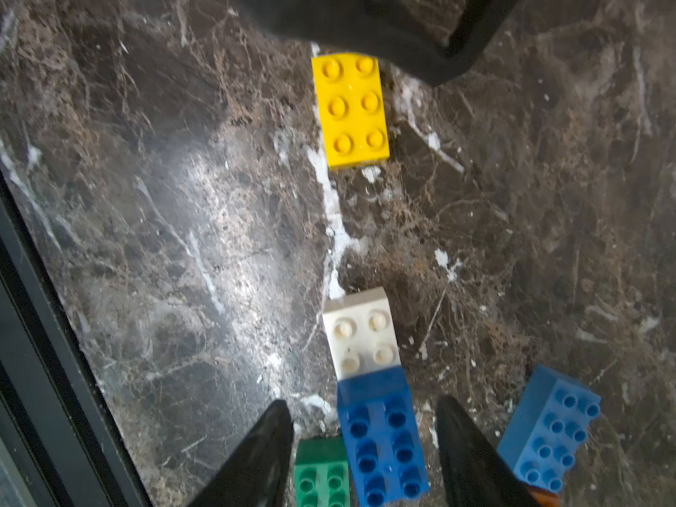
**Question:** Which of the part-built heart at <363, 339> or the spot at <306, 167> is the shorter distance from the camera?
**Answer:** The part-built heart at <363, 339>, by the look of it.

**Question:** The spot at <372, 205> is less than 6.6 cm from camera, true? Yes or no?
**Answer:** no

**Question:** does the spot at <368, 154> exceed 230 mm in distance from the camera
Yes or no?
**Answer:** no

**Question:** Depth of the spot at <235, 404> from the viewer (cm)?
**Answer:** Close to 18.2 cm.

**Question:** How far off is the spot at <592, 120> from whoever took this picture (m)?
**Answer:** The depth is 0.155 m.

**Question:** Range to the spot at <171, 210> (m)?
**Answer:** Maybe 0.168 m.

